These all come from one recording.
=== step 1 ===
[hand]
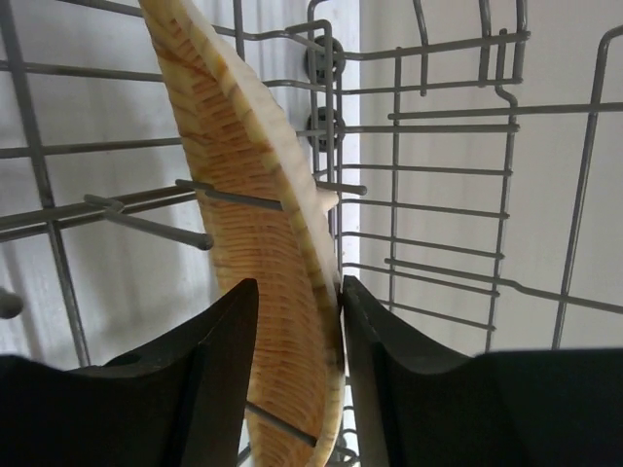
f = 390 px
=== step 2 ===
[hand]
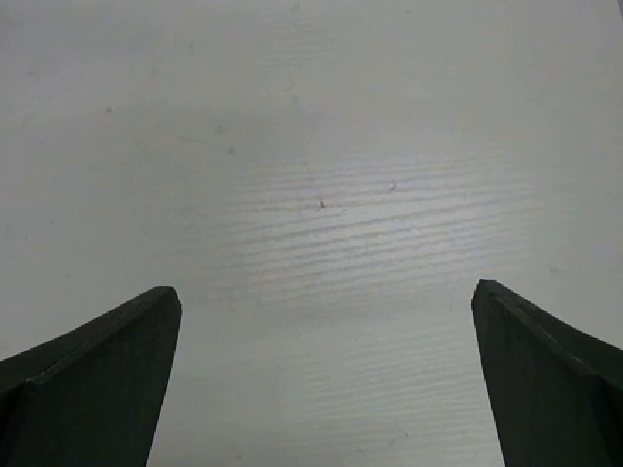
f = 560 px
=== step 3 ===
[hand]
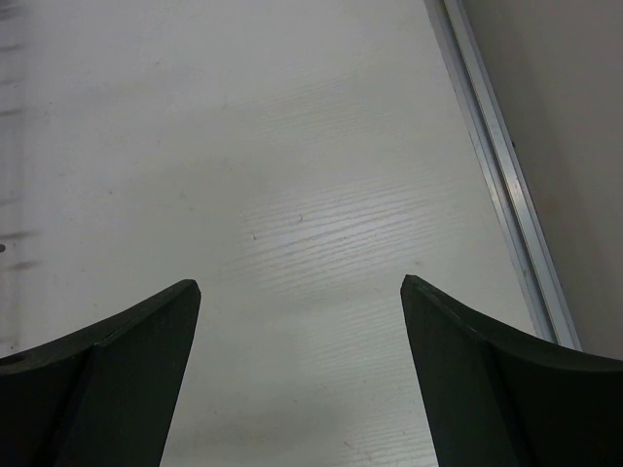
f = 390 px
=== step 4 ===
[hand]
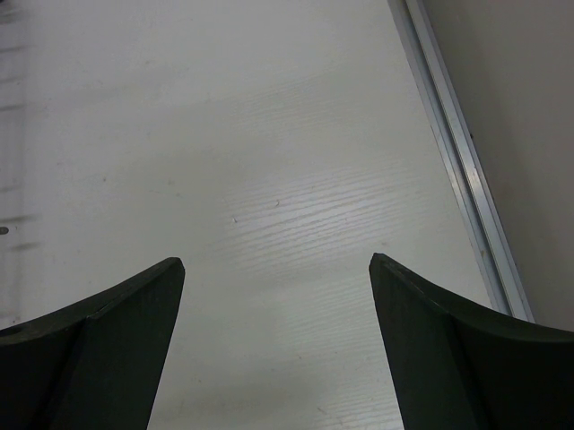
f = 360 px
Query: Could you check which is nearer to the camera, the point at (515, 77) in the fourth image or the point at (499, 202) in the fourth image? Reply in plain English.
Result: the point at (515, 77) in the fourth image
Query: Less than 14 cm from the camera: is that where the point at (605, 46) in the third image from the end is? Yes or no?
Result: no
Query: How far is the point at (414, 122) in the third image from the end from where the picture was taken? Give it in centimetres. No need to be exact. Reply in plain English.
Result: Estimated at 29 cm.
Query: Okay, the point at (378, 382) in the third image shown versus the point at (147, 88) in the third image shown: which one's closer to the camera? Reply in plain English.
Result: Should be the point at (378, 382) in the third image shown.
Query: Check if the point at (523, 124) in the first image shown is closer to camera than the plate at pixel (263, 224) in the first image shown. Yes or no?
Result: no
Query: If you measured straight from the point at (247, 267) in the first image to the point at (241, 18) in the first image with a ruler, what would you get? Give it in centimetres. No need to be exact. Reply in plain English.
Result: Approximately 15 cm.
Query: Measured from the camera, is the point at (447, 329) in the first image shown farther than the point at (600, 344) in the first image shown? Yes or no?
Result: yes
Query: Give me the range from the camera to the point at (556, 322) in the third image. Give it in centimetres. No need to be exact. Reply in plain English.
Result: Somewhere near 28 cm.
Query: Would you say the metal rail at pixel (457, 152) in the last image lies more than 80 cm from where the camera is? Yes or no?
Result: no
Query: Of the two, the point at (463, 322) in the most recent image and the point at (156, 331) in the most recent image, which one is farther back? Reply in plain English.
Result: That would be the point at (156, 331) in the most recent image.
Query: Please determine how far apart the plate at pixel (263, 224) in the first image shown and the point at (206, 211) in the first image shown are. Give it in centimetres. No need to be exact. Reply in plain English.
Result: Looks like 3 cm.
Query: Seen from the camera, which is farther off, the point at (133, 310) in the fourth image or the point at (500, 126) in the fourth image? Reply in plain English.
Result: The point at (500, 126) in the fourth image is further.
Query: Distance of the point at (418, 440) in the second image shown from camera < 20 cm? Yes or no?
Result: no
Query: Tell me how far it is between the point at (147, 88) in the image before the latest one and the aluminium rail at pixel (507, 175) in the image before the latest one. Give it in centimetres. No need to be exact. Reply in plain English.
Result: Somewhere around 30 cm.
